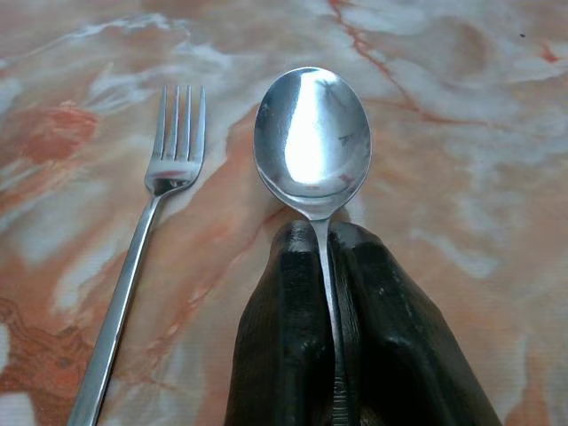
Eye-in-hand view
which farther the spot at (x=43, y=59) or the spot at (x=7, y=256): The spot at (x=43, y=59).
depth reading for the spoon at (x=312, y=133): 12.7 centimetres.
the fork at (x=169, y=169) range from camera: 14.6 centimetres.
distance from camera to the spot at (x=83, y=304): 11.4 centimetres.
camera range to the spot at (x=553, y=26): 20.1 centimetres.
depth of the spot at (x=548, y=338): 10.1 centimetres.
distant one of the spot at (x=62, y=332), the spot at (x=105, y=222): The spot at (x=105, y=222).
